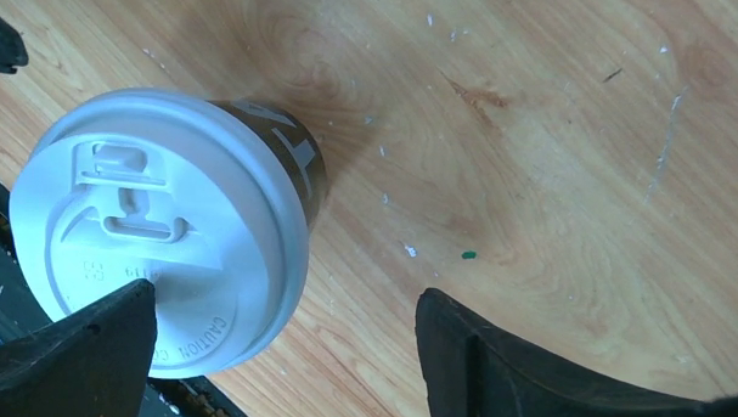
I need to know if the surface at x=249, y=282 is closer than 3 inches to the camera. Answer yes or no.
no
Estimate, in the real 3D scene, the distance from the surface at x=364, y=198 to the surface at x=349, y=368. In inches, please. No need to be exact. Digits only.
4
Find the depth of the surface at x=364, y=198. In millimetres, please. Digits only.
235
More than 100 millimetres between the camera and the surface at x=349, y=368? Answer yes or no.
yes
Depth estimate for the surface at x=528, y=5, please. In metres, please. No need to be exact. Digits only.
0.20
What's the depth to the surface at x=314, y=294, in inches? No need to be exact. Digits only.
10
